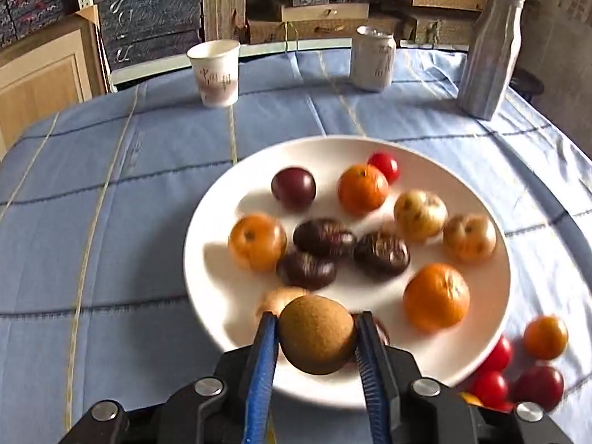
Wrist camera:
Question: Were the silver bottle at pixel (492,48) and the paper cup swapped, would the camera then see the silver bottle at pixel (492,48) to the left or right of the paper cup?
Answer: left

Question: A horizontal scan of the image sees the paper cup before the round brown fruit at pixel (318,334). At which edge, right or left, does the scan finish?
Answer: right

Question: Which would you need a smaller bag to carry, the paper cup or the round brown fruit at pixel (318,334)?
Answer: the round brown fruit

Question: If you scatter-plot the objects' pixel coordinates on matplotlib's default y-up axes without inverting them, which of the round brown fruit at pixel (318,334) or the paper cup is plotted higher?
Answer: the round brown fruit

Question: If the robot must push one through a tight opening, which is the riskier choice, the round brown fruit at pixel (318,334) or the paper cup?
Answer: the paper cup

